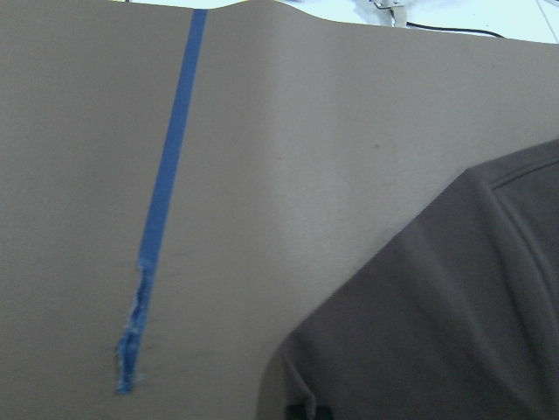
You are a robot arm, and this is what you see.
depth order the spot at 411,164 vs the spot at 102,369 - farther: spot at 411,164
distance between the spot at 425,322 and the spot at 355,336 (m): 0.036
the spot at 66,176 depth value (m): 0.218
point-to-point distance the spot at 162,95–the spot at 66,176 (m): 0.076
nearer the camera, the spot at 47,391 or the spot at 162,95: spot at 47,391
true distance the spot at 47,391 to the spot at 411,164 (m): 0.217
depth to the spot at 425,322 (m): 0.196
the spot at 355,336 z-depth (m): 0.189
